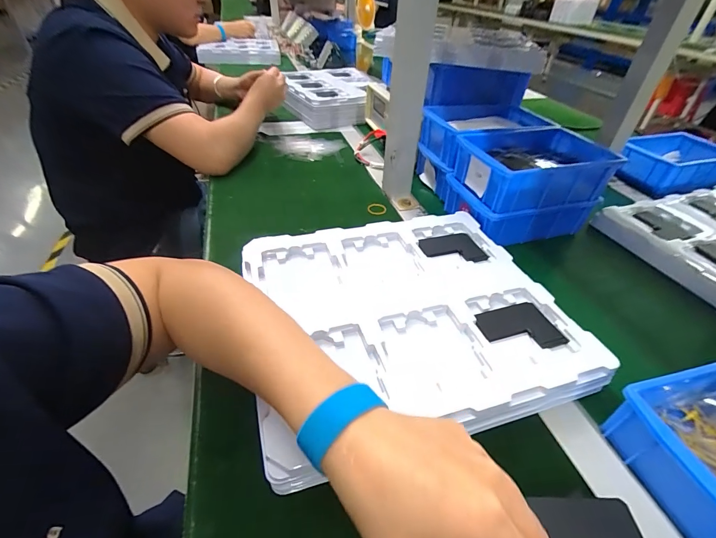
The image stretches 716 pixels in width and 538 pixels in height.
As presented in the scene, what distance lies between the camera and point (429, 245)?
1.513 feet

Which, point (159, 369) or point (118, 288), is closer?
point (118, 288)

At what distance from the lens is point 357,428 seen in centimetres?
17.8

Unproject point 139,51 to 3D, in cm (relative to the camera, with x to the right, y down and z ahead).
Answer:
(-36.1, -35.8, 57.9)

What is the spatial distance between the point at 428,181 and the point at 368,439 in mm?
561

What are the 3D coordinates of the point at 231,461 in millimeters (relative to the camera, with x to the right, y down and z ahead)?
(-102, 156, 273)

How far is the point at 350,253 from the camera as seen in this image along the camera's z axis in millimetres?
444

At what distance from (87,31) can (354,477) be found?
74.9cm

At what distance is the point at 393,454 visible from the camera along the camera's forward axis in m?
0.167

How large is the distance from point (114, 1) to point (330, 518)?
85.5 cm

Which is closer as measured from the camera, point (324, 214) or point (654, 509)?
point (654, 509)

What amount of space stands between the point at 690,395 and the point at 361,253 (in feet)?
1.189

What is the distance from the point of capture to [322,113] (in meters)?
0.838

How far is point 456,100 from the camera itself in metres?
0.627

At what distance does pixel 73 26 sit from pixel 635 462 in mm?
915

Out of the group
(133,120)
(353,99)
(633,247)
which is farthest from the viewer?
(353,99)

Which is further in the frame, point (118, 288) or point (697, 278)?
point (697, 278)

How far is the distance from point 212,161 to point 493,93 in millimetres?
522

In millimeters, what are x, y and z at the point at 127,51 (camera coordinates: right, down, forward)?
(-374, -353, 571)

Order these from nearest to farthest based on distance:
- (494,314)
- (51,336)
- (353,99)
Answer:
(51,336), (494,314), (353,99)

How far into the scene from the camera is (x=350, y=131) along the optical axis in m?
0.868

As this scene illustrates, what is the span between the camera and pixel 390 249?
45.5 cm

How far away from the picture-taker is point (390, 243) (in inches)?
18.17
